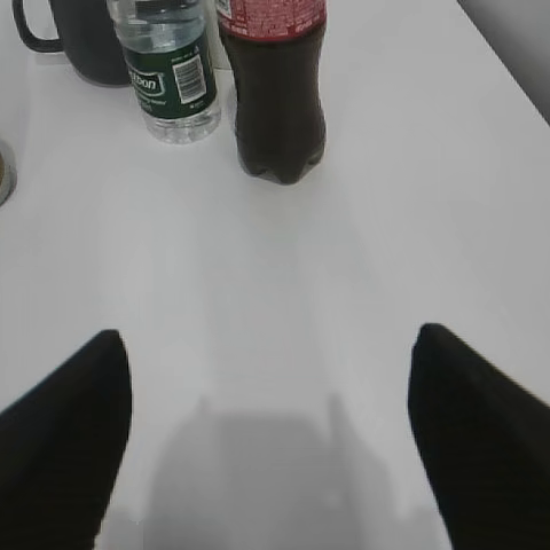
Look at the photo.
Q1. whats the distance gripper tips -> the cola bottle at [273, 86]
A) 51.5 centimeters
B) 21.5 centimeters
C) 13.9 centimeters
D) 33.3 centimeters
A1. B

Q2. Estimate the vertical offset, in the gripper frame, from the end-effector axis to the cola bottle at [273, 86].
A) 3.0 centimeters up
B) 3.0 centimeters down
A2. A

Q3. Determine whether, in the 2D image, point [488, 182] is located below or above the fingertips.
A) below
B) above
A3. B

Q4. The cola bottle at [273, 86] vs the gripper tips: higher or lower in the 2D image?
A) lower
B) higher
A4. B

